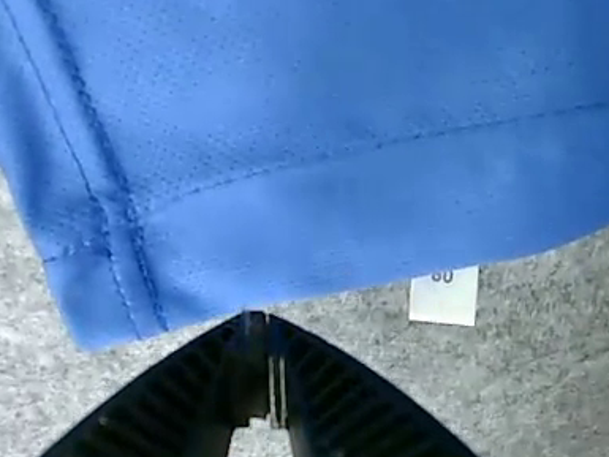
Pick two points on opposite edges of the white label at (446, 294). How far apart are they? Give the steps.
Physical size: about 1.5 cm
Edges: (408, 292), (476, 296)
Apparent size = sqrt((476 - 408)^2 + (296 - 292)^2) = 68 px
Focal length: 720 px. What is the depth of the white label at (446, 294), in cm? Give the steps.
Depth = focal length * physical size / apparent size = 720 * 1.5 / 68 = 15.9 cm
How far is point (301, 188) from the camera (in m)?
0.139
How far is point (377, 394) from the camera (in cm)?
10.6
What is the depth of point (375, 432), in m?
0.098
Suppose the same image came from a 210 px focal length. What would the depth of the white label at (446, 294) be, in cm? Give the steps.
Depth = focal length * physical size / apparent size = 210 * 1.5 / 68 = 4.6 cm
